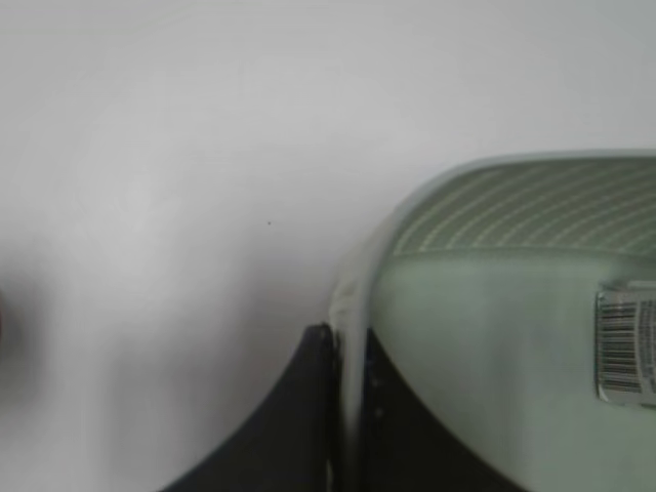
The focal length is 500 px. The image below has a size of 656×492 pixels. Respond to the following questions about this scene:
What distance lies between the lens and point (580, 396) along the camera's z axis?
207 millimetres

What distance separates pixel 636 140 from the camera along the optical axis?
0.239 m

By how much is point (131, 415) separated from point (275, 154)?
0.117 meters

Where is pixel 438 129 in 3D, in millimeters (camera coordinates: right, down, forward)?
(48, -45, 224)

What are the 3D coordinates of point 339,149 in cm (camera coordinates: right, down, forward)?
(0.4, -3.6, 21.6)

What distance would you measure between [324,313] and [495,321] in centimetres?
6.9

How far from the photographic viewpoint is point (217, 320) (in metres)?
0.201

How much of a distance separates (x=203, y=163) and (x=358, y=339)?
124 millimetres

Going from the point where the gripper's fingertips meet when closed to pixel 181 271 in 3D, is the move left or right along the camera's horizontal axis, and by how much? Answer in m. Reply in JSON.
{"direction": "left", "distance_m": 0.062}

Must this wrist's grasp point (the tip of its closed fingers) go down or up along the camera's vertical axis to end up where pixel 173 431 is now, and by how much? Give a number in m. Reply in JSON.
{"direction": "down", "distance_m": 0.044}

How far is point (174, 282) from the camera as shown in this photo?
20.0 cm

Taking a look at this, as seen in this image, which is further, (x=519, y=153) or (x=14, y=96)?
(x=519, y=153)

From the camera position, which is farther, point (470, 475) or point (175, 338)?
point (175, 338)

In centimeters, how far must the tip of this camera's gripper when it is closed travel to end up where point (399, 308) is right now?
8.1

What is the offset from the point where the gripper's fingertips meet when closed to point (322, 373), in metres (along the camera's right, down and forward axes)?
(-0.004, -0.006, -0.026)

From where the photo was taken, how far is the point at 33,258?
193mm

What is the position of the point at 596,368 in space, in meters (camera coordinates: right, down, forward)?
(0.109, 0.056, 0.209)

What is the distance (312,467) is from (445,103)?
18.9 centimetres

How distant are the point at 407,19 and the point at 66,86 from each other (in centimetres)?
14.6

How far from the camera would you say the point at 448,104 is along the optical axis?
0.741 feet

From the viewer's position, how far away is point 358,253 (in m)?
0.212

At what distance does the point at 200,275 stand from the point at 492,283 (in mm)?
118

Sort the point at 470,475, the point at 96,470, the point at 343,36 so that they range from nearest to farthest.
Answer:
the point at 470,475
the point at 96,470
the point at 343,36

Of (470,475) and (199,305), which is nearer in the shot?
(470,475)

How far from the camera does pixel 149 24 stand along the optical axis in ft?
0.680

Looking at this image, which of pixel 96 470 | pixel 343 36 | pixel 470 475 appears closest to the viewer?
pixel 470 475

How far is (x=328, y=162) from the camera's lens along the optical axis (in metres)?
0.215
